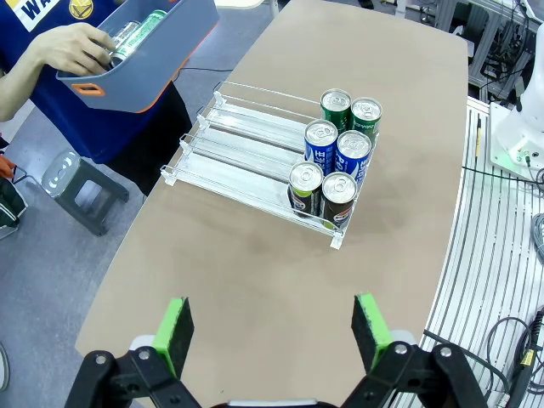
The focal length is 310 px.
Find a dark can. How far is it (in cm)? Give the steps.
Location: (335, 101)
Endpoints: (321, 111), (349, 111)
Size in pixels = 349 − 321 = 28 px
True size ≈ 4.7 cm
Distance from the camera = focal length × true size ÷ size in pixels = 310 × 4.7 ÷ 28 = 52.0 cm
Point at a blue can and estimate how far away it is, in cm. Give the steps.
Location: (321, 133)
Endpoints: (305, 147), (335, 147)
Size in pixels = 335 − 305 = 30 px
True size ≈ 4.6 cm
Distance from the camera = focal length × true size ÷ size in pixels = 310 × 4.6 ÷ 30 = 47.5 cm
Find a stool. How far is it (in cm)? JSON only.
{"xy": [65, 178], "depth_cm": 126.8}
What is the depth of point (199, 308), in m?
0.510
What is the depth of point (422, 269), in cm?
49.0
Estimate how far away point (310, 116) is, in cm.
64.5
